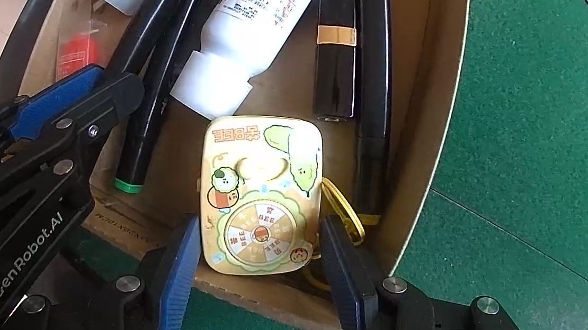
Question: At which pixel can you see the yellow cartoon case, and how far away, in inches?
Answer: <263, 180>, 4 in

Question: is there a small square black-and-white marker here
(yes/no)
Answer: No.

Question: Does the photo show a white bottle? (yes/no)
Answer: Yes.

